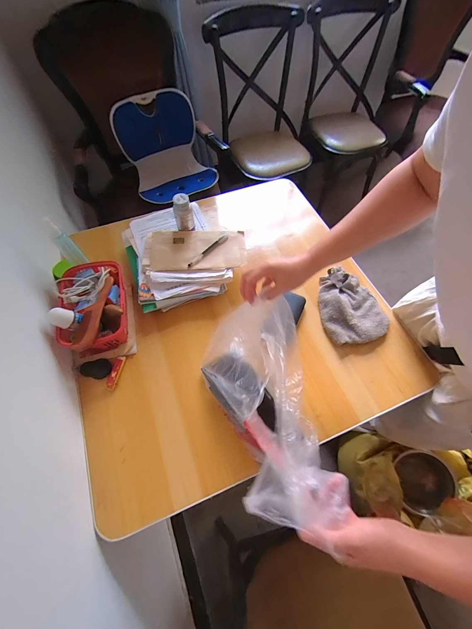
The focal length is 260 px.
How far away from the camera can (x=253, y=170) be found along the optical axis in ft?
4.166

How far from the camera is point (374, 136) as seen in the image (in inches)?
56.77

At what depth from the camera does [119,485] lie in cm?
48.8

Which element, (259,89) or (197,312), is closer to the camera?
(197,312)

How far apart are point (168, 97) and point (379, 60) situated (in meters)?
1.191

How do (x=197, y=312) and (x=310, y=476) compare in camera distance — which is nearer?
(x=310, y=476)

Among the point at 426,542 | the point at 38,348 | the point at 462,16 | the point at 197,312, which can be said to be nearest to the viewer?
the point at 426,542

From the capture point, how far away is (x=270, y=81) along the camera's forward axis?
1.253m

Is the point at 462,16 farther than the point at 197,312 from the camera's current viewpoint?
Yes

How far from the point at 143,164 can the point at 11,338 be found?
84.6 cm

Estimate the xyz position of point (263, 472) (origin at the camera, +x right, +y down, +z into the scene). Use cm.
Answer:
(3.9, 22.8, 36.8)

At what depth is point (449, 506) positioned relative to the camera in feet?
2.226

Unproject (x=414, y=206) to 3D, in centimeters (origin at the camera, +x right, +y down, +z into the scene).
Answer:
(26.6, -16.1, 38.4)

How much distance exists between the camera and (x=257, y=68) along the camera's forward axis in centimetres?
119.4

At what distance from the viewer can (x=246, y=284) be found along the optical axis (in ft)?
1.527

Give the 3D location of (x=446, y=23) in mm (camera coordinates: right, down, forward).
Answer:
(1101, -1524, 1354)

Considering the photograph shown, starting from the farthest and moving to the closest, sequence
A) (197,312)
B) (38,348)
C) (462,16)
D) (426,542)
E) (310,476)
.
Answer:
1. (462,16)
2. (38,348)
3. (197,312)
4. (310,476)
5. (426,542)

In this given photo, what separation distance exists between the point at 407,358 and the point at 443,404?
0.130 metres

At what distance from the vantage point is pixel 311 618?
0.566m

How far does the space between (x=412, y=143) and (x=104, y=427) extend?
187.8 centimetres

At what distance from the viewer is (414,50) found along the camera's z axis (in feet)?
4.545

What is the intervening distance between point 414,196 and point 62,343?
683 millimetres

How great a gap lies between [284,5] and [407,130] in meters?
0.866
